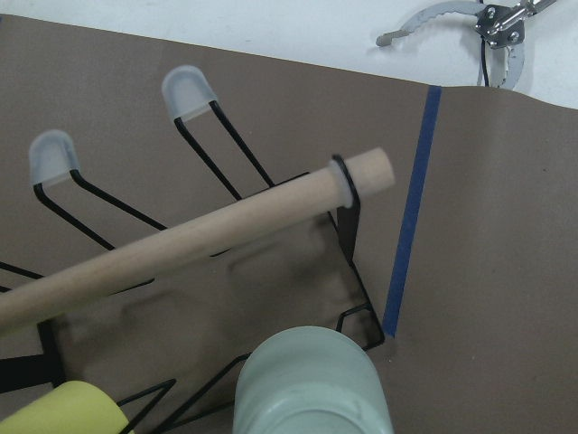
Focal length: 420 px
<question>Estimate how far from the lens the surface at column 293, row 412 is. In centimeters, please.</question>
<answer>14.2 centimeters</answer>
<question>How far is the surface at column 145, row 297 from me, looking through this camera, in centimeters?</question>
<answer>31.5 centimeters</answer>
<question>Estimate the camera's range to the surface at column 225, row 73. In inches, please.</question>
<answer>13.9 inches</answer>
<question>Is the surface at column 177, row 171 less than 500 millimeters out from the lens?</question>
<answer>yes</answer>
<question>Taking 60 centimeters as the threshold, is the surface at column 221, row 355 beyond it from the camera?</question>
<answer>no</answer>
